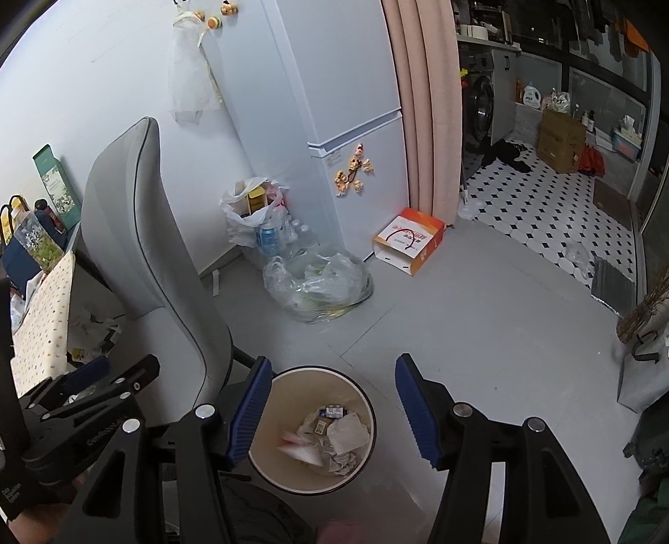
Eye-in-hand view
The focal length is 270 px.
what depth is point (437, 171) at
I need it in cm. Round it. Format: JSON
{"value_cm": 98}
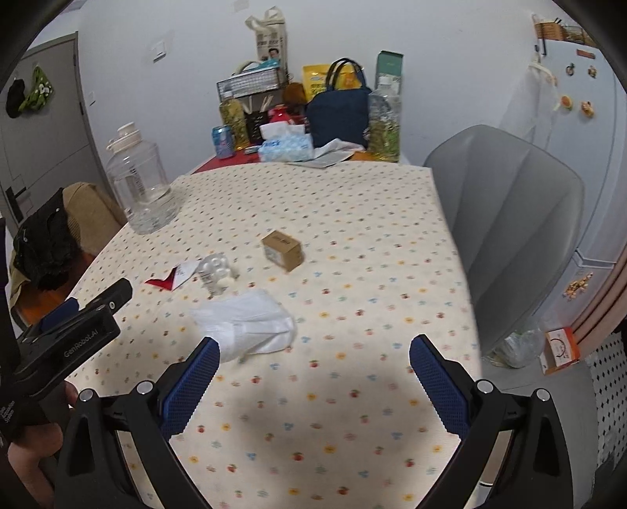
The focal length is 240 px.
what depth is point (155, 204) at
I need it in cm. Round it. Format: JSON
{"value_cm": 39}
